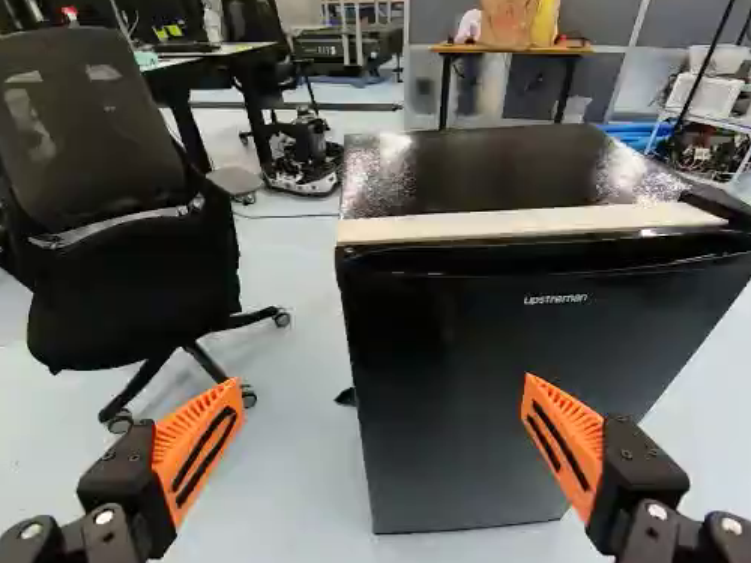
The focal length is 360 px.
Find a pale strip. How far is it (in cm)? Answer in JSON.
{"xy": [518, 222], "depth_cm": 38.4}
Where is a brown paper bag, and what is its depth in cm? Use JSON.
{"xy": [503, 17], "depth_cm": 221.9}
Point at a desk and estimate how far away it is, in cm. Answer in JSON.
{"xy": [211, 59], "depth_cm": 177.7}
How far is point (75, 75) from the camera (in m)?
0.704
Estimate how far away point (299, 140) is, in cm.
235.9
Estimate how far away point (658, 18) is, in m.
2.298
